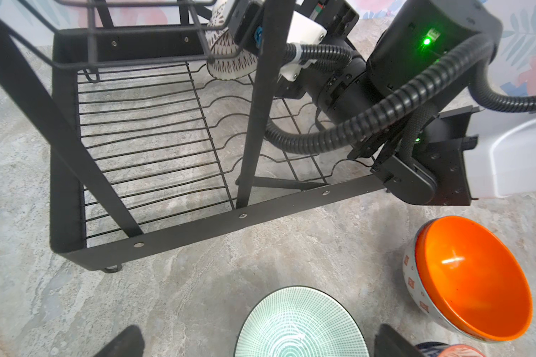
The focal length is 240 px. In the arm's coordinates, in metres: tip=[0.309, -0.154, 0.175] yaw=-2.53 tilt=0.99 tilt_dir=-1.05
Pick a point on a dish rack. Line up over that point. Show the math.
Dish rack: pixel (168, 170)
Spot straight below the gripper: (238, 343)
Offset right in the image ≈ -0.092 m
Offset up in the image ≈ 0.183 m
Image right, in the arm's axes = (cos(yaw), sin(yaw)) = (cos(-2.53), sin(-2.53)) = (-0.819, -0.574)
Image up, in the arm's axes = (-sin(yaw), cos(yaw)) = (0.574, -0.819)
Move = offset right × image right + offset up × image up = -0.092 × (-0.819, -0.574) + 0.183 × (0.574, -0.819) = (0.180, -0.097) m
Goal = tip + move = (0.309, -0.154) + (0.180, -0.097) = (0.489, -0.251) m
Distance to move = √(0.180² + (-0.097)²) = 0.204 m
Already lined up (within 0.02 m)? 0.204 ≥ 0.02, so no
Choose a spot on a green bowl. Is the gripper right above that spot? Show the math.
Green bowl: pixel (301, 355)
Spot straight below the gripper: (238, 343)
Offset right in the image ≈ 0.064 m
Offset up in the image ≈ -0.010 m
Image right, in the arm's axes = (cos(yaw), sin(yaw)) = (cos(-2.53), sin(-2.53)) = (-0.819, -0.574)
Image up, in the arm's axes = (-sin(yaw), cos(yaw)) = (0.574, -0.819)
Move = offset right × image right + offset up × image up = 0.064 × (-0.819, -0.574) + (-0.010) × (0.574, -0.819) = (-0.058, -0.029) m
Goal = tip + move = (0.309, -0.154) + (-0.058, -0.029) = (0.251, -0.183) m
Distance to move = √((-0.058)² + (-0.029)²) = 0.065 m
Lined up (within 0.02 m)? 0.065 ≥ 0.02, so no
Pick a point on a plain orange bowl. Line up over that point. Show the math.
Plain orange bowl: pixel (471, 275)
Spot straight below the gripper: (238, 343)
Offset right in the image ≈ 0.264 m
Offset up in the image ≈ 0.060 m
Image right, in the arm's axes = (cos(yaw), sin(yaw)) = (cos(-2.53), sin(-2.53)) = (-0.819, -0.574)
Image up, in the arm's axes = (-sin(yaw), cos(yaw)) = (0.574, -0.819)
Move = offset right × image right + offset up × image up = 0.264 × (-0.819, -0.574) + 0.060 × (0.574, -0.819) = (-0.182, -0.201) m
Goal = tip + move = (0.309, -0.154) + (-0.182, -0.201) = (0.127, -0.355) m
Distance to move = √((-0.182)² + (-0.201)²) = 0.271 m
Already lined up (within 0.02 m)? 0.271 ≥ 0.02, so no
